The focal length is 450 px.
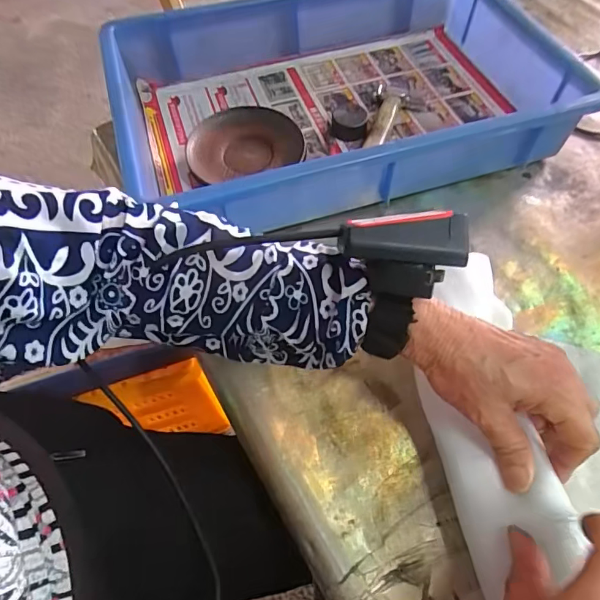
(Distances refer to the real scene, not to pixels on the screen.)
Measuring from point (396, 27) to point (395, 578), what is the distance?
0.605 meters

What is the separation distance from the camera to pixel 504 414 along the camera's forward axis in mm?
257

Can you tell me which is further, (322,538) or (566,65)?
(566,65)

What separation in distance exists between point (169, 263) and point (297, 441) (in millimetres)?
158

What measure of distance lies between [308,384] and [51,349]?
6.88 inches

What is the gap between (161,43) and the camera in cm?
51.8

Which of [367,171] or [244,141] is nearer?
[367,171]

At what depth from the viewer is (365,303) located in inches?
10.17

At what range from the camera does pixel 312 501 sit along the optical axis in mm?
306

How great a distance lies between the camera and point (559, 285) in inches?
15.05

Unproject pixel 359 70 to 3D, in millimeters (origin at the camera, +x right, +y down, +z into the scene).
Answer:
(72, -279, 553)

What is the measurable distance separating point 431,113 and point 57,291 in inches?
17.08

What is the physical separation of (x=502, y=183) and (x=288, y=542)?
15.72 inches

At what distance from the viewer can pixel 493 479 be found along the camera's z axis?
0.890ft

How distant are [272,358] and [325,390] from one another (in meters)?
0.053

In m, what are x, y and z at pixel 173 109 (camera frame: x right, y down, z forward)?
(-0.147, -0.221, 0.537)

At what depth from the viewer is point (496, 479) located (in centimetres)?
27.0

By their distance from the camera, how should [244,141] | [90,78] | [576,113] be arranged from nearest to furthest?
[576,113], [244,141], [90,78]

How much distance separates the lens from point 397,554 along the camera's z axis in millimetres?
287

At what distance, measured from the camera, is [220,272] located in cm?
26.4

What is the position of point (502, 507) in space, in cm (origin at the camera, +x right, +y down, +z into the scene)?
(12.0, 12.3, 26.2)

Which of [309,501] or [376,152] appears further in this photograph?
[376,152]

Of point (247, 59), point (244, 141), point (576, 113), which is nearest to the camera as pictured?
point (576, 113)
